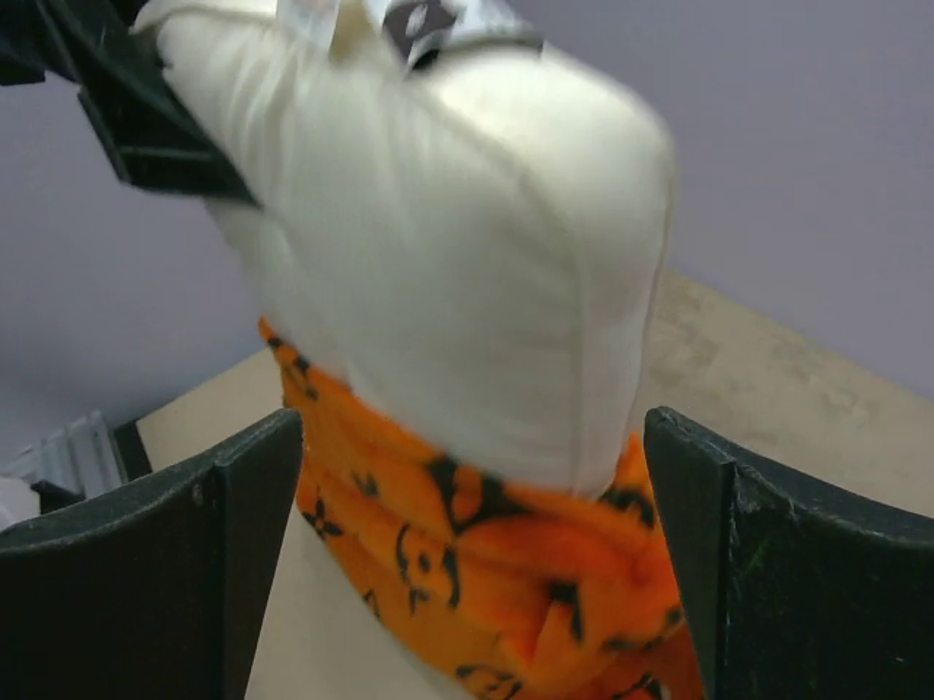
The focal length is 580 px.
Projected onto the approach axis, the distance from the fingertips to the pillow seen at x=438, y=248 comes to 4.5 centimeters.
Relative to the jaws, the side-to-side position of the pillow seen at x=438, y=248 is 1.0 centimeters to the left.
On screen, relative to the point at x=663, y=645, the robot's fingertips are higher.
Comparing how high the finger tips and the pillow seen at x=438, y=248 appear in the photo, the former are lower.
